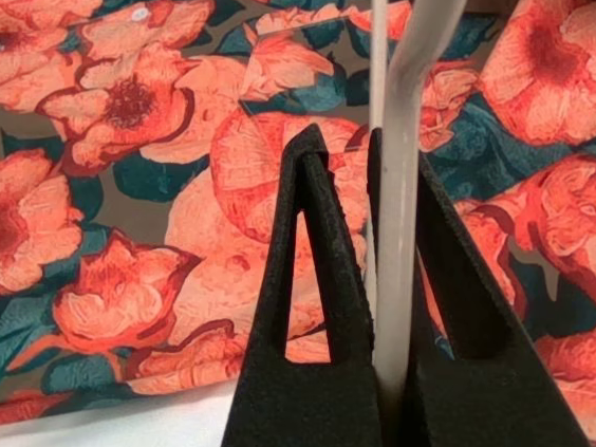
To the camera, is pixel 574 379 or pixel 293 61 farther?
pixel 293 61

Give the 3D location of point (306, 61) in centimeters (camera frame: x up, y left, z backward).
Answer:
(9.2, -0.5, -38.1)

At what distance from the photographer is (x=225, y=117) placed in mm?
370

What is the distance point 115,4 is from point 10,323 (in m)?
0.231

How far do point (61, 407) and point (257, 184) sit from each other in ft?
0.452

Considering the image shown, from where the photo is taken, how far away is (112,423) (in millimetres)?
312

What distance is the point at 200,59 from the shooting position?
0.397 metres

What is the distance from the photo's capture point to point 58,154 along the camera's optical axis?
38.9cm

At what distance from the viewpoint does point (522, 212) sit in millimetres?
299

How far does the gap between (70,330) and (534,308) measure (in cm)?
21.2

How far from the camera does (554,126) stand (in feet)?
1.046

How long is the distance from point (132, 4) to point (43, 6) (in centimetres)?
6.9

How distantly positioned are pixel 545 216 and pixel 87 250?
22.4cm

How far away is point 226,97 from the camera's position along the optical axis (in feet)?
1.240

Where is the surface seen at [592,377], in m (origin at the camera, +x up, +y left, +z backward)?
(-0.057, -0.110, -0.257)

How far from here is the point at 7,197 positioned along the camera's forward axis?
0.384 meters

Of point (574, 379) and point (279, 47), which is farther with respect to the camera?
point (279, 47)

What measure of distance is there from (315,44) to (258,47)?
0.111 feet

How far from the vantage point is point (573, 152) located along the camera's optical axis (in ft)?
1.004

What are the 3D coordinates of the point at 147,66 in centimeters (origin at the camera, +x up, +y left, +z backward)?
(9.6, 9.2, -41.0)
